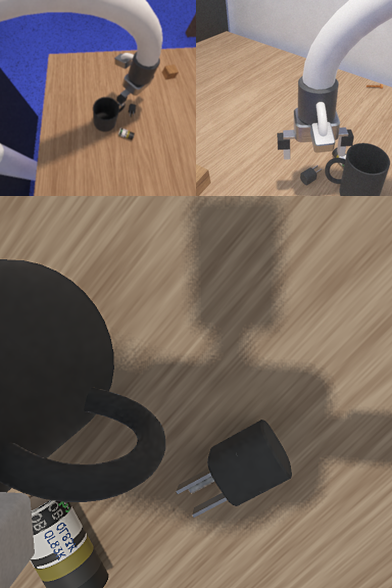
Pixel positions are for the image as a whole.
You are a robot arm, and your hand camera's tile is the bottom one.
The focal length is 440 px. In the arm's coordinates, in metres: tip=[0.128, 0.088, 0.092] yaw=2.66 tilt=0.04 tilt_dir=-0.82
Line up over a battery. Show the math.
Battery: pixel (63, 547)
Where the gripper would land: (246, 411)
Error right in the image ≈ -0.077 m
Error up in the image ≈ -0.062 m
Image right, in the arm's axes = (cos(yaw), sin(yaw)) = (cos(2.66), sin(2.66)) = (-0.886, 0.463)
Image up, in the arm's axes = (-sin(yaw), cos(yaw)) = (-0.463, -0.886)
Move = error right × image right + error up × image up = -0.077 × (-0.886, 0.463) + (-0.062) × (-0.463, -0.886) = (0.097, 0.019) m
Goal = tip + move = (0.128, 0.088) + (0.097, 0.019) = (0.225, 0.107) m
Length of the move = √(0.097² + 0.019²) = 0.099 m
Lined up already (within 0.02 m)? 0.099 ≥ 0.02, so no
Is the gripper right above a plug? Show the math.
Plug: pixel (242, 467)
Where the gripper would land: (246, 411)
Error right in the image ≈ 0.000 m
Error up in the image ≈ -0.015 m
Image right, in the arm's axes = (cos(yaw), sin(yaw)) = (cos(2.66), sin(2.66)) = (-0.886, 0.463)
Image up, in the arm's axes = (-sin(yaw), cos(yaw)) = (-0.463, -0.886)
Move = error right × image right + error up × image up = 0.000 × (-0.886, 0.463) + (-0.015) × (-0.463, -0.886) = (0.007, 0.013) m
Goal = tip + move = (0.128, 0.088) + (0.007, 0.013) = (0.135, 0.101) m
Length of the move = √(0.007² + 0.013²) = 0.015 m
Lined up (within 0.02 m)? 0.015 < 0.02, so yes
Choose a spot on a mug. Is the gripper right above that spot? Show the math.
Mug: pixel (47, 387)
Where the gripper would land: (246, 411)
Error right in the image ≈ -0.060 m
Error up in the image ≈ 0.024 m
Image right, in the arm's axes = (cos(yaw), sin(yaw)) = (cos(2.66), sin(2.66)) = (-0.886, 0.463)
Image up, in the arm's axes = (-sin(yaw), cos(yaw)) = (-0.463, -0.886)
Move = error right × image right + error up × image up = -0.060 × (-0.886, 0.463) + 0.024 × (-0.463, -0.886) = (0.042, -0.049) m
Goal = tip + move = (0.128, 0.088) + (0.042, -0.049) = (0.170, 0.039) m
Length of the move = √(0.042² + (-0.049)²) = 0.065 m
Lined up (within 0.02 m)? 0.065 ≥ 0.02, so no
